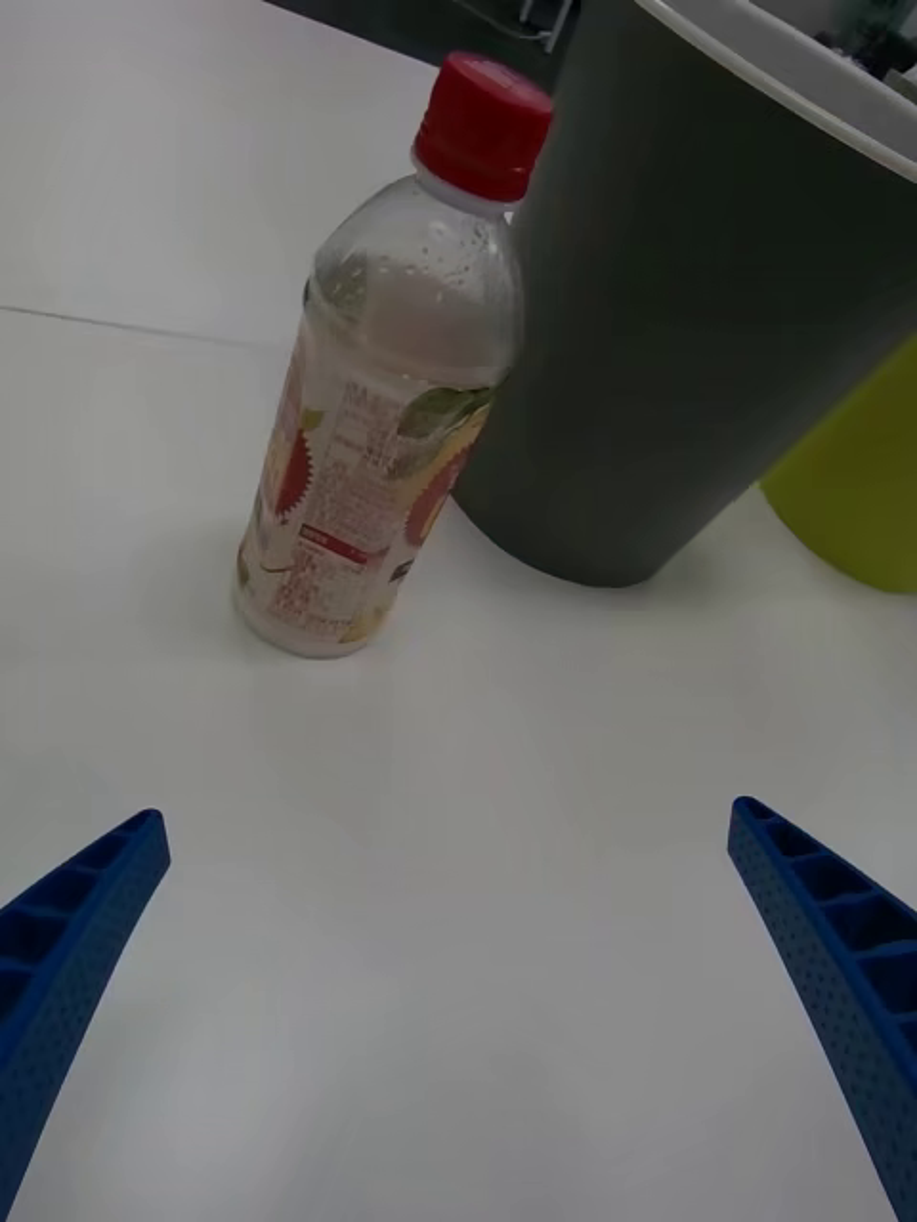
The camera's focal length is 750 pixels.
How far should the jaws open to grab the plastic bottle (cm)? Reply in plain English.
Answer: 6.2 cm wide.
Let me know the length of the plastic bottle. Measure in cm. Reply in plain English.
Answer: Roughly 20.7 cm.
The plastic bottle is how far from the camera (cm)? Reply in plain English.
Answer: Maybe 20.6 cm.
